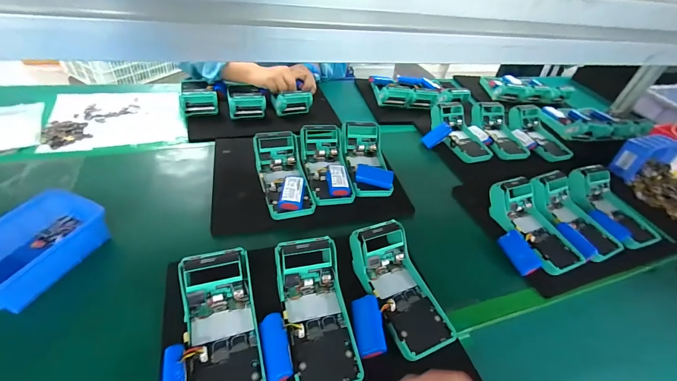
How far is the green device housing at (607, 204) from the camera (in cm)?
61.4
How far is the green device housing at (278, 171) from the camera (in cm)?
54.7
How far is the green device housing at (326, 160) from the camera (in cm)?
58.1
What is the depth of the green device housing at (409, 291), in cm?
41.4
